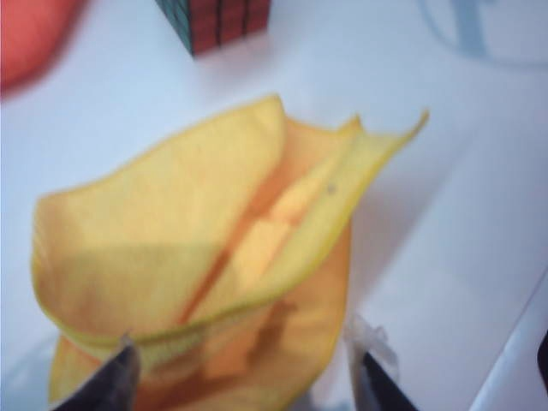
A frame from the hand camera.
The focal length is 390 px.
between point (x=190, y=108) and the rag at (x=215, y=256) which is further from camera Point (x=190, y=108)
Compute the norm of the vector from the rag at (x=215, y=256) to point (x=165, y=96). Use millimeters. 120 mm
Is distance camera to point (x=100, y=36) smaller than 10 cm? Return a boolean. False
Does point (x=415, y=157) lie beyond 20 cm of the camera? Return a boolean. True
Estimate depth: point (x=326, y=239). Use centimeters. 16.5 cm
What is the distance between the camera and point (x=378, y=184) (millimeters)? 250 mm
